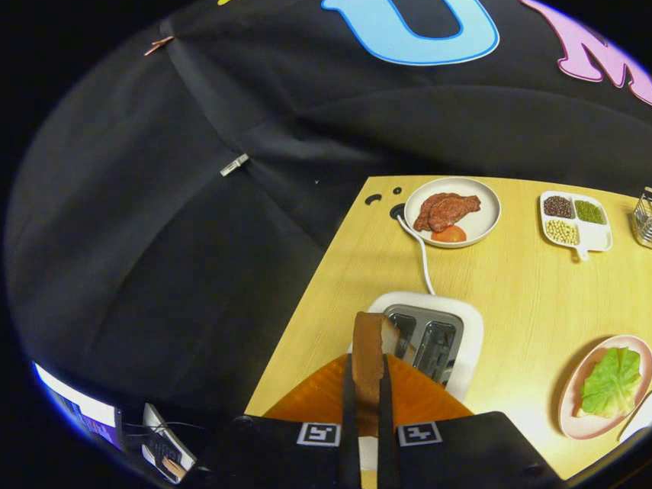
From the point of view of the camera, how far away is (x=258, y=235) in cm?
79.9

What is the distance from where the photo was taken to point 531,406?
18.2cm

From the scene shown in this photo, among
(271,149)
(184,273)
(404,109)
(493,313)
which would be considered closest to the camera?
(493,313)

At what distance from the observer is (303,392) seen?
3.82 inches

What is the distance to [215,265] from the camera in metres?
0.69

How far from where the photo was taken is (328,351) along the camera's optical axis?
41.5 centimetres

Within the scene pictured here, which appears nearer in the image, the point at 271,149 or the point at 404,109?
the point at 404,109

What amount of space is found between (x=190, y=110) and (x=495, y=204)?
0.88 metres

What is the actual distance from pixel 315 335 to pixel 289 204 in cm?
57.0

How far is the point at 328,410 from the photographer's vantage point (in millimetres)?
81

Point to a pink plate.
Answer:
[570,412]

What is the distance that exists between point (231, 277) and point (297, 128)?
0.54m

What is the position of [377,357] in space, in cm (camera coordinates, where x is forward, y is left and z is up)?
(11.8, -2.6, -6.9)

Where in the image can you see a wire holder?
[650,218]

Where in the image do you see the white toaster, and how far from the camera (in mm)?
(473, 321), 187 mm

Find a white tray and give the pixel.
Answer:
(650, 411)

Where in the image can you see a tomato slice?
(449,235)

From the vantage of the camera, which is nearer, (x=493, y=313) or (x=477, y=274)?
(x=493, y=313)

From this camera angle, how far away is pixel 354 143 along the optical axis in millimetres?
650

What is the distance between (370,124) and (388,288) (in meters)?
0.46

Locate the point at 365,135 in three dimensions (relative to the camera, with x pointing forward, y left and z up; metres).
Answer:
(0.608, -0.093, 0.338)

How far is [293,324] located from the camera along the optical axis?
497mm
